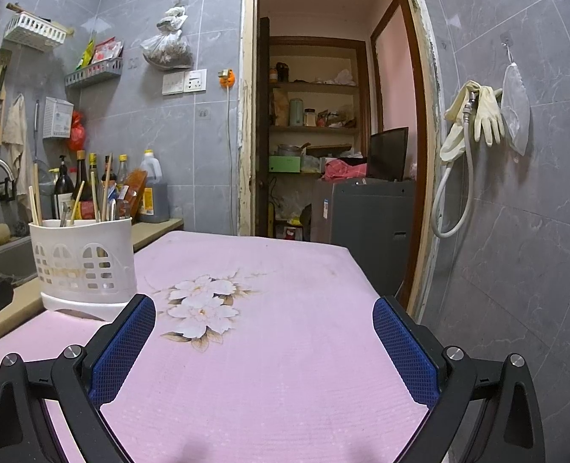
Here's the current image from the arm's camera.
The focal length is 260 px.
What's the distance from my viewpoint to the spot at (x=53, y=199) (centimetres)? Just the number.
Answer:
69
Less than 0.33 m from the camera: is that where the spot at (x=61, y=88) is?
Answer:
no
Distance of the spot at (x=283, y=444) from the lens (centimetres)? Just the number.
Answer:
14
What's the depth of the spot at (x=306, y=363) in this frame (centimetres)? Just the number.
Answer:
24
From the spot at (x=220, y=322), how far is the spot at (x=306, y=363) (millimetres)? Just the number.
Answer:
122
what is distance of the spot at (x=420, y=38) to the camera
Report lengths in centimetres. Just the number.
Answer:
73
